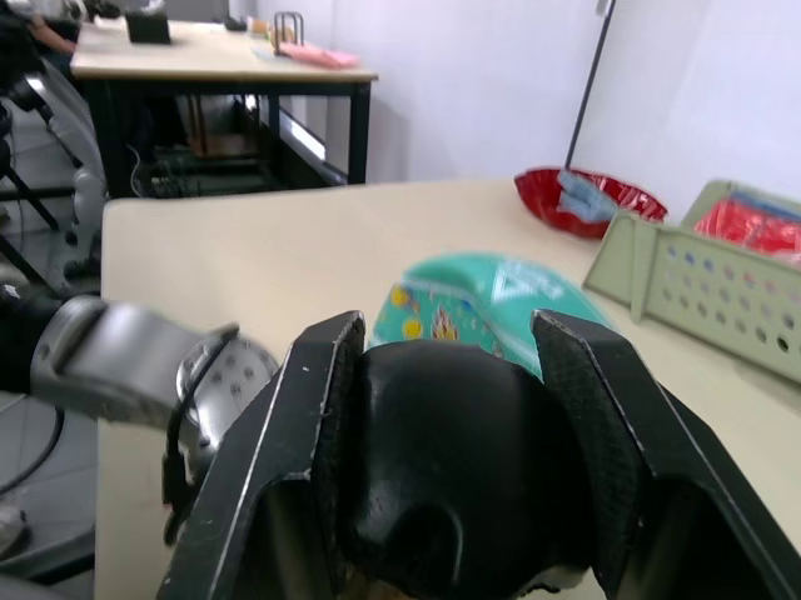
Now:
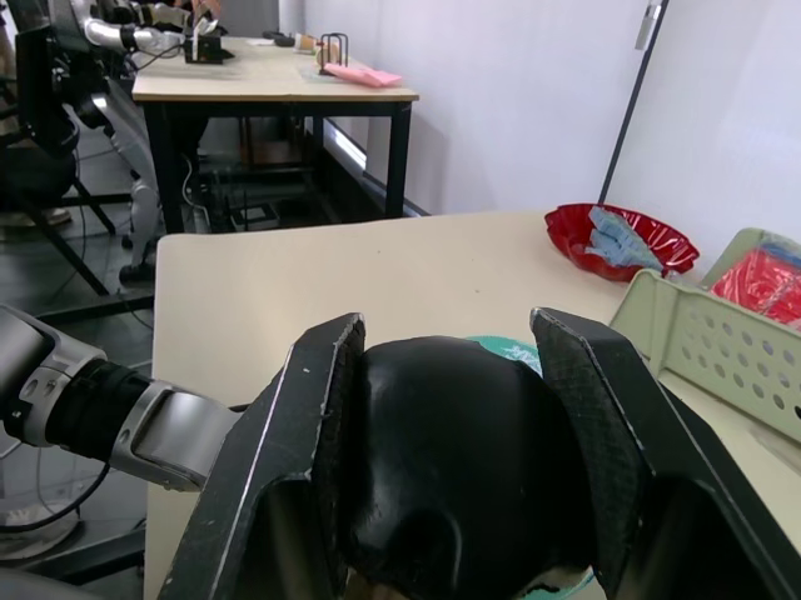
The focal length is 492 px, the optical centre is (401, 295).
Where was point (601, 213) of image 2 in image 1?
[569, 176]
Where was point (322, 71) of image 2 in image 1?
[276, 52]
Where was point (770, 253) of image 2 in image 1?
[738, 202]
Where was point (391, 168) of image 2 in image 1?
[351, 149]
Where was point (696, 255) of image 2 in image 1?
[665, 212]
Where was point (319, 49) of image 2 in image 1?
[273, 31]
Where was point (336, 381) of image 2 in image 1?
on the gripper
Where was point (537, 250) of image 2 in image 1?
[507, 212]
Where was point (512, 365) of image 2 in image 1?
on the gripper
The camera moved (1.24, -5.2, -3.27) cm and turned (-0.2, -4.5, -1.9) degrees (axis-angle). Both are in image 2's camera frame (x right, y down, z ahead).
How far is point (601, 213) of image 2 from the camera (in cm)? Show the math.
In image 1: (569, 176)
Lens distortion: small
Corrected for the turn = (569, 176) rotated by (0.2, 4.5, 1.9) degrees = (618, 177)
Parallax in y = 177 - 213 = -36 px
Pixels from centre = 177 - 295 = -118 px
Depth = (focal length · move down - pixels from centre · move ahead) / parallax = (492 · (-5.2) - (-118) · (-3.27)) / (-36) = (-2558.4 - 385.86) / (-36) = -2944.26 / (-36) = 81.8 cm
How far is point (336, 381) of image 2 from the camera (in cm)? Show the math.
In image 1: it moves with the camera, so can't triangulate
Depth by eye ≈ 7.3 cm
